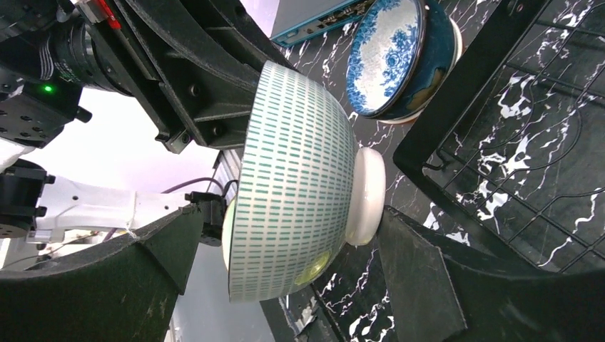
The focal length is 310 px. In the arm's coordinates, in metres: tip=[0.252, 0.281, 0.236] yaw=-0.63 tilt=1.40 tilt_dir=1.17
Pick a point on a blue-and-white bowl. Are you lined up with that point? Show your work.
Blue-and-white bowl: at (389, 53)
Where the gripper would land if lowered straight down: (492, 250)
Gap right in the picture ≈ -0.028 m
Gap up in the picture ≈ 0.213 m
Picture right, in the arm's axes = (cos(yaw), sin(yaw)) = (cos(-0.63), sin(-0.63)) = (0.808, -0.589)
Picture up, in the arm's axes = (-sin(yaw), cos(yaw)) = (0.589, 0.808)
Move = gap right * picture right + gap up * picture up = -0.028 * (0.808, -0.589) + 0.213 * (0.589, 0.808) = (0.103, 0.189) m
New position = tip + move = (0.252, 0.281) + (0.103, 0.189) = (0.355, 0.470) m
Length of the move = sqrt(0.103^2 + 0.189^2) = 0.215 m
Lined up (within 0.02 m)? 0.215 >= 0.02, so no
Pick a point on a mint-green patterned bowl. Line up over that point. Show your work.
Mint-green patterned bowl: at (296, 178)
Where the gripper would land if lowered straight down: (492, 250)
Gap right in the picture ≈ 0.044 m (as if seen from straight overhead; perspective puts the point's pixel left of the landing spot)
Gap up in the picture ≈ -0.005 m (as if seen from straight overhead; perspective puts the point's pixel above the landing spot)
Picture right, in the arm's axes = (cos(yaw), sin(yaw)) = (cos(-0.63), sin(-0.63)) = (0.808, -0.589)
Picture up, in the arm's axes = (-sin(yaw), cos(yaw)) = (0.589, 0.808)
Move = gap right * picture right + gap up * picture up = 0.044 * (0.808, -0.589) + (-0.005) * (0.589, 0.808) = (0.033, -0.030) m
New position = tip + move = (0.252, 0.281) + (0.033, -0.030) = (0.285, 0.251) m
Length of the move = sqrt(0.033^2 + (-0.030)^2) = 0.045 m
Already lined up (within 0.02 m)? 0.045 >= 0.02, so no
